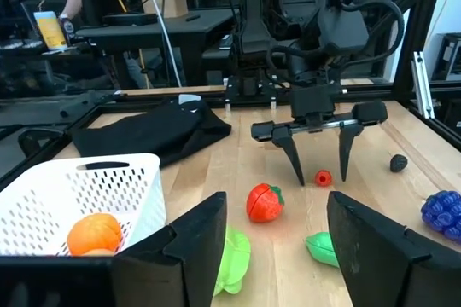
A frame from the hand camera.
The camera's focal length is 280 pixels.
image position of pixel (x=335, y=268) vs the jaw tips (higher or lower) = lower
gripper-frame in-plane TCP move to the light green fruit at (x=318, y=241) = 0.055 m to the right and 0.124 m down
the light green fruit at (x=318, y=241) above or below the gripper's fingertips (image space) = below
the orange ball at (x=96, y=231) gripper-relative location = 0.173 m to the left, 0.114 m down and 0.142 m forward
